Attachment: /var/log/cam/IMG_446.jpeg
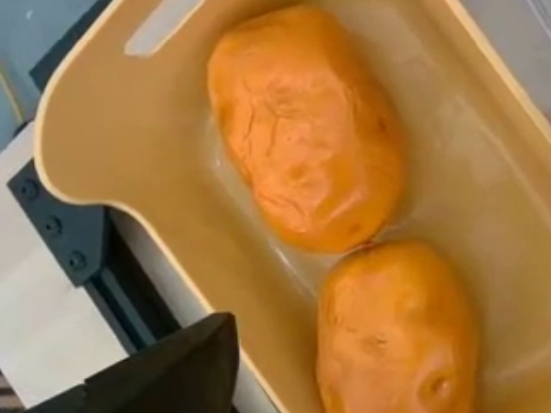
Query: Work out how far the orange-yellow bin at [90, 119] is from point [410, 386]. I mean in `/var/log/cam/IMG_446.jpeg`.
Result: 14.7 centimeters
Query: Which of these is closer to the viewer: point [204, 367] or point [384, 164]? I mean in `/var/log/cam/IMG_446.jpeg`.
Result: point [204, 367]
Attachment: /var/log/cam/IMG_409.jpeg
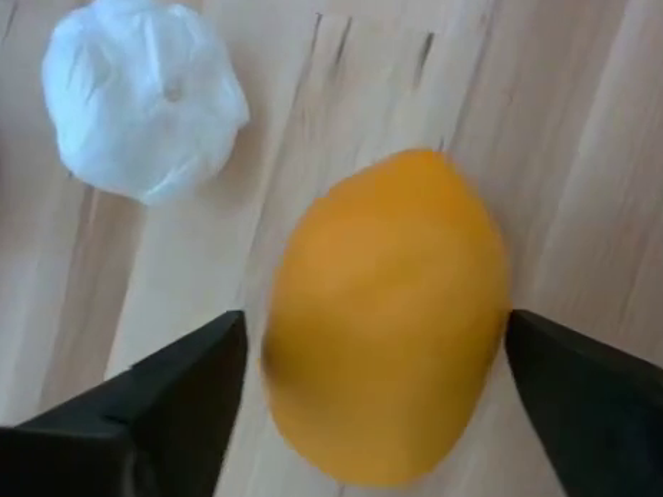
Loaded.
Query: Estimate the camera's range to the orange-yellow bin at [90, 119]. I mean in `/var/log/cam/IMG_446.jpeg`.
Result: 21.1 centimeters
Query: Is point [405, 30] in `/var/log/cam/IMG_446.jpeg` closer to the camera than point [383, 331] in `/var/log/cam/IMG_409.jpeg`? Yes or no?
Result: no
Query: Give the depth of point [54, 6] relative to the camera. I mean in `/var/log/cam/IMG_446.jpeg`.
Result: 138.5 centimeters
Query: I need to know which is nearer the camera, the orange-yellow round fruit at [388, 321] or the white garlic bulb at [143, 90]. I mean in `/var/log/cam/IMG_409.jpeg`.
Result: the orange-yellow round fruit
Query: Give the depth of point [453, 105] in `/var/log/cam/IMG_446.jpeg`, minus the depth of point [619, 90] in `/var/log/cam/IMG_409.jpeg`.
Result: 9.1 centimeters
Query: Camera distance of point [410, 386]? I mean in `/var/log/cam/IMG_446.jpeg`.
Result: 19.1 centimeters
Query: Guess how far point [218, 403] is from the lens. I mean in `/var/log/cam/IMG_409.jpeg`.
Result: 8.7 centimeters
